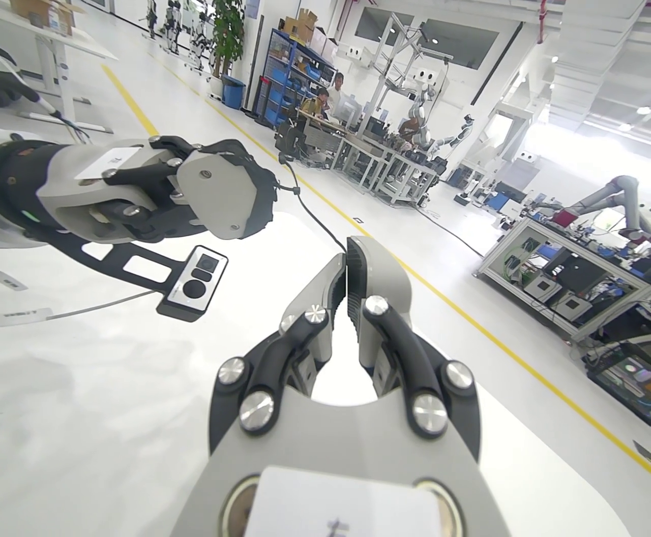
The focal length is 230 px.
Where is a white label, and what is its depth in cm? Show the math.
Location: (295, 502)
Endpoints: (254, 501), (437, 501)
Size in pixels = 437 - 254 = 183 px
Real size ~ 3.6 cm
Depth = focal length * real size / size in pixels = 230 * 3.6 / 183 = 4.5 cm
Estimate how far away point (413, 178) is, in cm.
426.2
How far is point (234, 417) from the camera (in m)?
0.062
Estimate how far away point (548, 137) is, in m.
5.111
